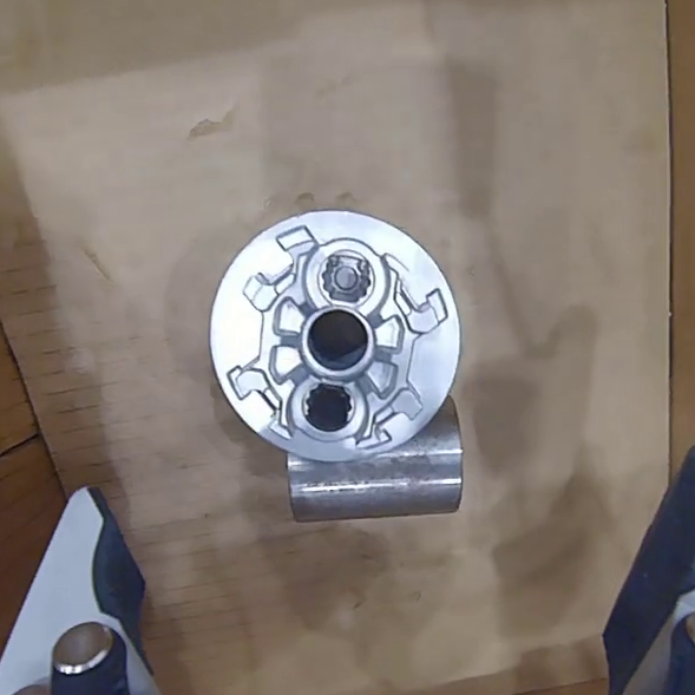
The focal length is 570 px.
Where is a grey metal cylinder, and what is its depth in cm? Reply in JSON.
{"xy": [415, 477], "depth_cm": 15.9}
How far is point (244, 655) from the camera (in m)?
0.214
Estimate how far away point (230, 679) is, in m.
0.217
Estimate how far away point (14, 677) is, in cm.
8.2
